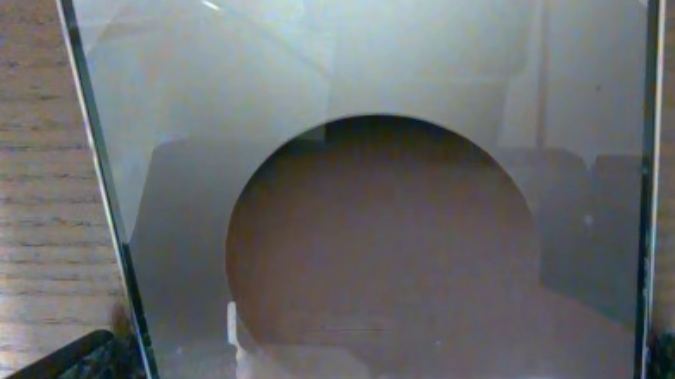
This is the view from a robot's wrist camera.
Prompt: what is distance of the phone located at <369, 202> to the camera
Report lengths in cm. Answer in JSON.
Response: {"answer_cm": 8.3}

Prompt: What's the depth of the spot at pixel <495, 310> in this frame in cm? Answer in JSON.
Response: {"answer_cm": 8.6}

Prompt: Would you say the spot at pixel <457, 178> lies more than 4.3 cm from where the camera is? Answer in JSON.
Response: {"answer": true}

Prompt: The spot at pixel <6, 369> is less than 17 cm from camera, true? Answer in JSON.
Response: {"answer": true}

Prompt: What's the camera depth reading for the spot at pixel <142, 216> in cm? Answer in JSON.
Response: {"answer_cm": 8.6}

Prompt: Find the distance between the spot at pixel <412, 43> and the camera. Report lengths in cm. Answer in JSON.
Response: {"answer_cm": 7.3}

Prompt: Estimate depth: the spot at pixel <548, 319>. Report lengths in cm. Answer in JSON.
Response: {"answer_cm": 8.5}

